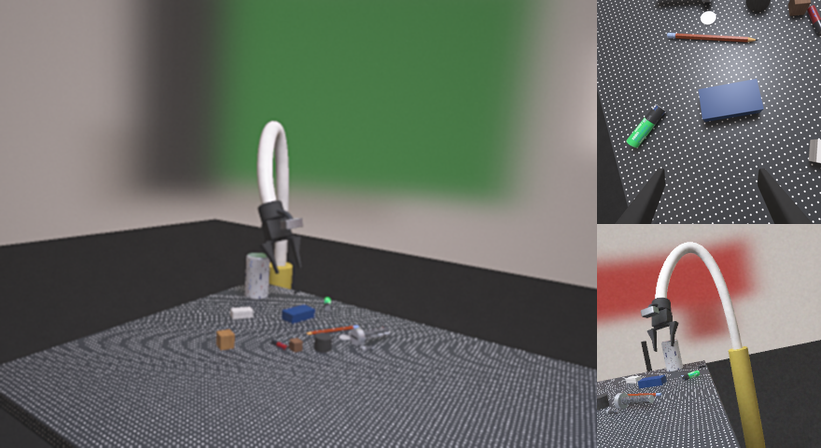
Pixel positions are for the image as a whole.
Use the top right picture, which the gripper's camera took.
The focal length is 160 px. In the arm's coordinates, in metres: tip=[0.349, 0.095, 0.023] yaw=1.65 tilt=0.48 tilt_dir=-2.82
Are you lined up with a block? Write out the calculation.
Block: at (730, 100)
Spot straight below the gripper: (719, 162)
Error right in the image ~ 0.017 m
Error up in the image ~ 0.079 m
Image right, in the arm's axes = (cos(yaw), sin(yaw)) = (cos(1.65), sin(1.65)) = (-0.079, 0.997)
Image up, in the arm's axes = (-sin(yaw), cos(yaw)) = (-0.997, -0.079)
Move = error right * image right + error up * image up = 0.017 * (-0.079, 0.997) + 0.079 * (-0.997, -0.079) = (-0.080, 0.011) m
Target = tip + move = (0.349, 0.095) + (-0.080, 0.011) = (0.269, 0.106) m
Distance to move = sqrt((-0.080)**2 + 0.011**2) = 0.081 m
Lined up (within 0.02 m)? 0.081 >= 0.02, so no
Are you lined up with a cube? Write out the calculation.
Cube: at (798, 7)
Spot straight below the gripper: (719, 162)
Error right in the image ~ 0.120 m
Error up in the image ~ 0.220 m
Image right, in the arm's axes = (cos(yaw), sin(yaw)) = (cos(1.65), sin(1.65)) = (-0.079, 0.997)
Image up, in the arm's axes = (-sin(yaw), cos(yaw)) = (-0.997, -0.079)
Move = error right * image right + error up * image up = 0.120 * (-0.079, 0.997) + 0.220 * (-0.997, -0.079) = (-0.229, 0.102) m
Target = tip + move = (0.349, 0.095) + (-0.229, 0.102) = (0.120, 0.197) m
Distance to move = sqrt((-0.229)**2 + 0.102**2) = 0.251 m
Lined up (within 0.02 m)? 0.251 >= 0.02, so no
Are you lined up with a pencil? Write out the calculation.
Pencil: at (710, 37)
Spot straight below the gripper: (719, 162)
Error right in the image ~ -0.011 m
Error up in the image ~ 0.187 m
Image right, in the arm's axes = (cos(yaw), sin(yaw)) = (cos(1.65), sin(1.65)) = (-0.079, 0.997)
Image up, in the arm's axes = (-sin(yaw), cos(yaw)) = (-0.997, -0.079)
Move = error right * image right + error up * image up = -0.011 * (-0.079, 0.997) + 0.187 * (-0.997, -0.079) = (-0.186, -0.026) m
Target = tip + move = (0.349, 0.095) + (-0.186, -0.026) = (0.163, 0.069) m
Distance to move = sqrt((-0.186)**2 + (-0.026)**2) = 0.188 m
Lined up (within 0.02 m)? 0.188 >= 0.02, so no
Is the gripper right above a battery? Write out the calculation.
Battery: at (646, 126)
Spot straight below the gripper: (719, 162)
Error right in the image ~ -0.100 m
Error up in the image ~ 0.048 m
Image right, in the arm's axes = (cos(yaw), sin(yaw)) = (cos(1.65), sin(1.65)) = (-0.079, 0.997)
Image up, in the arm's axes = (-sin(yaw), cos(yaw)) = (-0.997, -0.079)
Move = error right * image right + error up * image up = -0.100 * (-0.079, 0.997) + 0.048 * (-0.997, -0.079) = (-0.040, -0.103) m
Target = tip + move = (0.349, 0.095) + (-0.040, -0.103) = (0.309, -0.008) m
Distance to move = sqrt((-0.040)**2 + (-0.103)**2) = 0.110 m
Lined up (within 0.02 m)? 0.110 >= 0.02, so no
